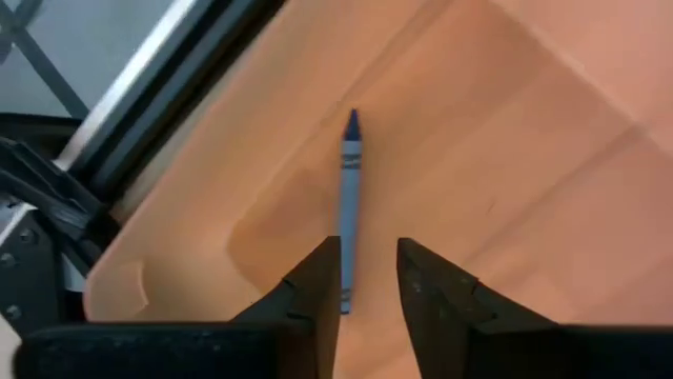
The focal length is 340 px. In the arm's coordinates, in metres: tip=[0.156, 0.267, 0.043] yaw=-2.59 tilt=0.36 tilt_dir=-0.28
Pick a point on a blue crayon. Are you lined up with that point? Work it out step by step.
Blue crayon: pixel (351, 147)
Where the gripper would land: (387, 226)
Error right in the picture ≈ -0.013 m
Error up in the picture ≈ 0.035 m
Picture right, in the arm's axes = (cos(yaw), sin(yaw)) = (cos(-2.59), sin(-2.59)) = (-0.852, -0.524)
Picture up, in the arm's axes = (-sin(yaw), cos(yaw)) = (0.524, -0.852)
Move = error right * picture right + error up * picture up = -0.013 * (-0.852, -0.524) + 0.035 * (0.524, -0.852) = (0.029, -0.023) m
Target = tip + move = (0.156, 0.267) + (0.029, -0.023) = (0.185, 0.244) m
Distance to move = sqrt(0.029^2 + (-0.023)^2) = 0.037 m
Lined up (within 0.02 m)? 0.037 >= 0.02, so no
